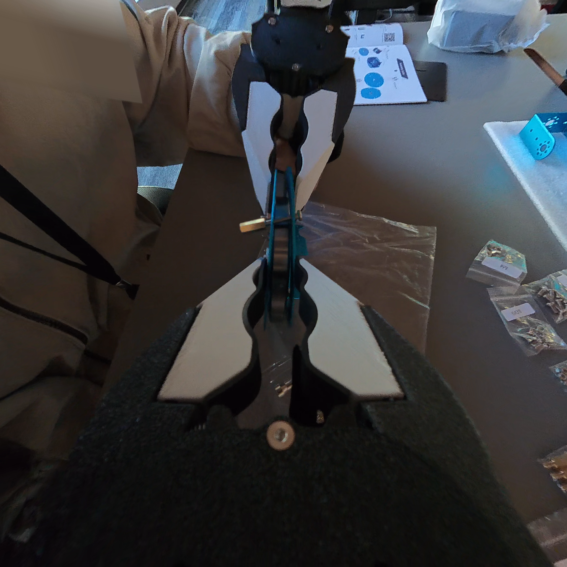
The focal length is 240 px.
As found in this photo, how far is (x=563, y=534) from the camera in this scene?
14.7 centimetres

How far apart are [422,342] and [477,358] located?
0.04 meters

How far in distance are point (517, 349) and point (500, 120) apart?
351 mm

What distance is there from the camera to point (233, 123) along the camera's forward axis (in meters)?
0.31

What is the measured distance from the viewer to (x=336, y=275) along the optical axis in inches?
9.61

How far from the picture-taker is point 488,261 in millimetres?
234

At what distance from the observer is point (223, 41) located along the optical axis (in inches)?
10.54

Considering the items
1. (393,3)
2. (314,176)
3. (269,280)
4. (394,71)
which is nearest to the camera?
(269,280)

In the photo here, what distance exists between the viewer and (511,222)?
0.26 m

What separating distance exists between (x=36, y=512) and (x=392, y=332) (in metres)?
0.43

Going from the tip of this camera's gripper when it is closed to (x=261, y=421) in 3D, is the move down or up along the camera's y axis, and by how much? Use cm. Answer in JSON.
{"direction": "down", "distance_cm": 12.3}

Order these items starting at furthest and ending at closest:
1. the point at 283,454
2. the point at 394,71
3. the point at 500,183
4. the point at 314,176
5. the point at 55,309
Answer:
the point at 394,71 > the point at 500,183 > the point at 55,309 > the point at 314,176 > the point at 283,454

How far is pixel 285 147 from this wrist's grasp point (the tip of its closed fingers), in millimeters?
139

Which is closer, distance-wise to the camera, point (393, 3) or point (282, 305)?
point (282, 305)

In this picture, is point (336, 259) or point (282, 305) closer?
point (282, 305)

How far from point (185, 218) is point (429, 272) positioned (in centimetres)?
28.0

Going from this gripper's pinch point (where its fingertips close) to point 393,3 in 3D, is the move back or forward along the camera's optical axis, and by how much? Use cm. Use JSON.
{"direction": "forward", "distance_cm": 62.3}

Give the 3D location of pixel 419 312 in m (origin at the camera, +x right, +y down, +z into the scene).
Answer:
(0.126, 0.027, 0.221)

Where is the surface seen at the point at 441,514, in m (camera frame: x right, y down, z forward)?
(0.027, 0.040, 0.041)

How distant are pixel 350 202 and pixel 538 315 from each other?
0.687 ft

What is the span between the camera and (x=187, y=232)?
0.922ft

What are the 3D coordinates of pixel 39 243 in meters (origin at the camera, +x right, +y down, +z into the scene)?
(-0.214, -0.035, 0.208)

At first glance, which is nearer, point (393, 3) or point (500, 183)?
point (500, 183)

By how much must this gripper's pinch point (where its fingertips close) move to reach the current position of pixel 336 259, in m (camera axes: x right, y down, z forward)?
(0.057, -0.010, 0.100)

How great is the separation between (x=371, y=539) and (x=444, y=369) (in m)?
0.20

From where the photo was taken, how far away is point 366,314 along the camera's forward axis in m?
0.09

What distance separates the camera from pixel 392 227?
26.8cm
